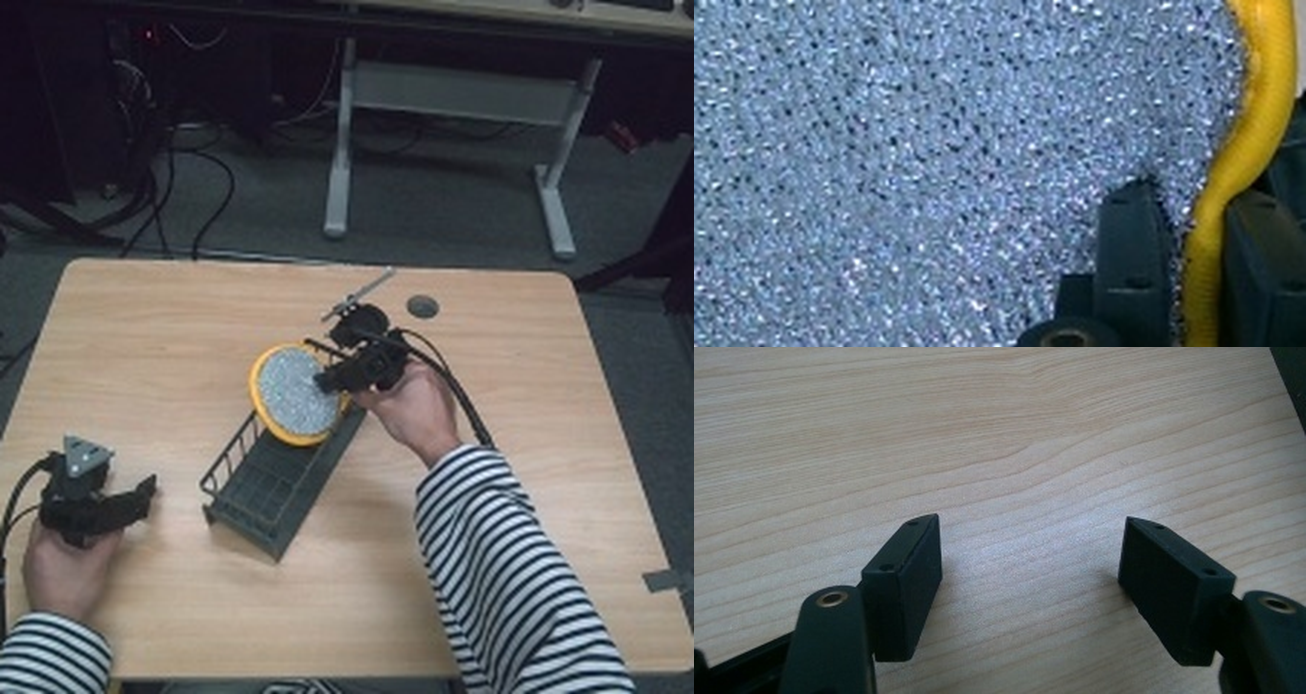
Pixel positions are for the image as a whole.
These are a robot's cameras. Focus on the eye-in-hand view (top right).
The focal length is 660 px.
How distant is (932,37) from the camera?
0.090 metres

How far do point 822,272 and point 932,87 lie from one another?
0.031 meters

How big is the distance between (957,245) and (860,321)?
0.018m

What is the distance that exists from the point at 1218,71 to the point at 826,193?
0.055 meters

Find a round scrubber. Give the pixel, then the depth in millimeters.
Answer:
[899, 141], 94 millimeters

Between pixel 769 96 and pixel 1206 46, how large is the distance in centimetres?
5.7

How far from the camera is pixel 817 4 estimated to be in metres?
0.091

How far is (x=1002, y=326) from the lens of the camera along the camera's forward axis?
9.5 cm

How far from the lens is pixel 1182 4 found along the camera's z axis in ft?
0.269

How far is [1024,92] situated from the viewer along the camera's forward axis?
89 millimetres

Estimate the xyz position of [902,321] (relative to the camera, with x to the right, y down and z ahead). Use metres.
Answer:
(-0.013, 0.021, 0.097)

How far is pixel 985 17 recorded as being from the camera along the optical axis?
0.088 meters

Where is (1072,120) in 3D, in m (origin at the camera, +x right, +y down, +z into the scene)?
(0.010, -0.007, 0.089)

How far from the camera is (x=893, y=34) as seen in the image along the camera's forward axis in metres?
0.091

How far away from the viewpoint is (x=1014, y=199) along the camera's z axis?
0.301ft
